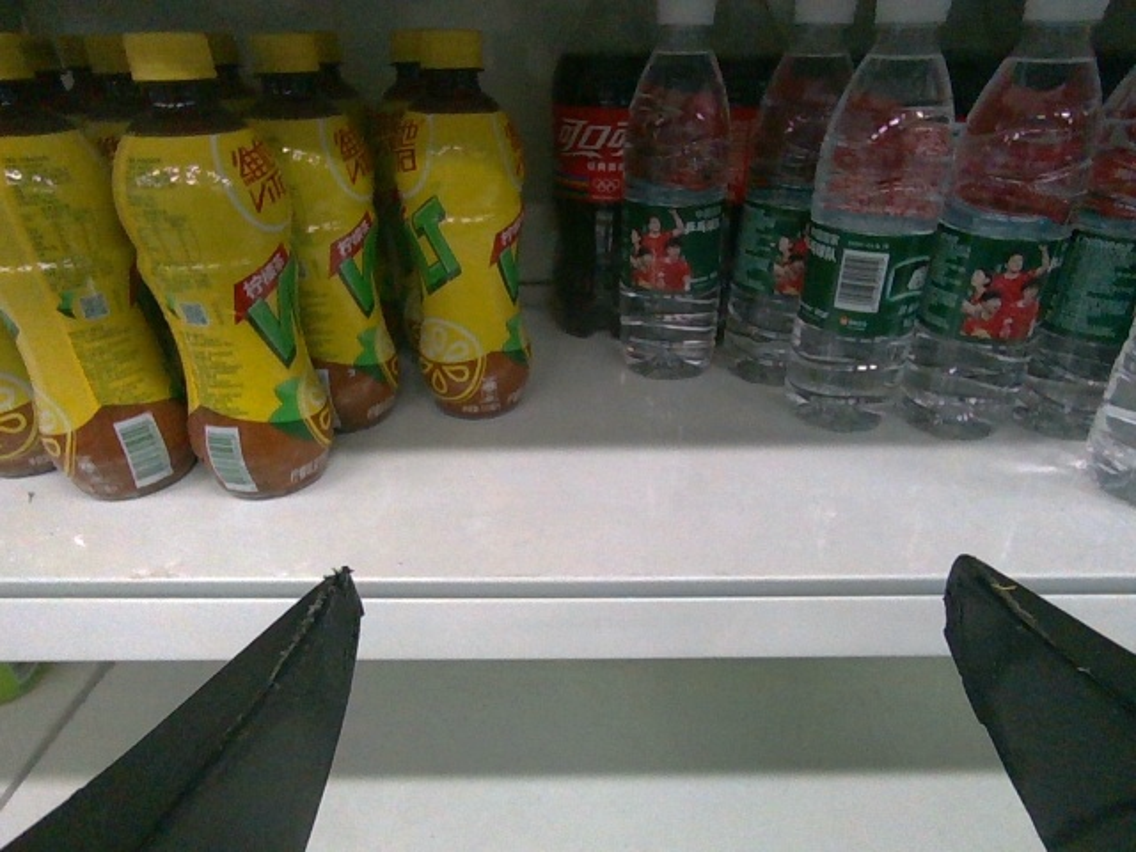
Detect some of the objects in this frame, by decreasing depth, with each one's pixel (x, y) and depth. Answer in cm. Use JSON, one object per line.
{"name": "dark cola bottle", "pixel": [597, 77], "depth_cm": 45.3}
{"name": "yellow tea bottle", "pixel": [400, 299], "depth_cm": 42.8}
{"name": "clear plastic water bottle", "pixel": [677, 148], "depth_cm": 40.8}
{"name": "clear plastic water bottle", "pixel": [808, 82], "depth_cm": 39.3}
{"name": "clear plastic water bottle", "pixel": [1088, 309], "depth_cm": 37.5}
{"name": "yellow tea bottle", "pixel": [22, 451], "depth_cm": 36.7}
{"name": "yellow tea bottle", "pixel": [347, 98], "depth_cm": 36.3}
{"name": "yellow tea bottle", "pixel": [460, 162], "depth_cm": 35.3}
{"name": "clear plastic water bottle", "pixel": [883, 171], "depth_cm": 35.1}
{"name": "yellow tea bottle", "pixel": [325, 165], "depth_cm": 34.1}
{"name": "clear plastic water bottle", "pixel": [1021, 173], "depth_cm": 34.0}
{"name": "yellow tea bottle", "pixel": [84, 91], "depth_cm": 33.5}
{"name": "yellow tea bottle", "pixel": [109, 414], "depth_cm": 33.4}
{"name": "yellow tea bottle", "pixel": [203, 201], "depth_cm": 28.1}

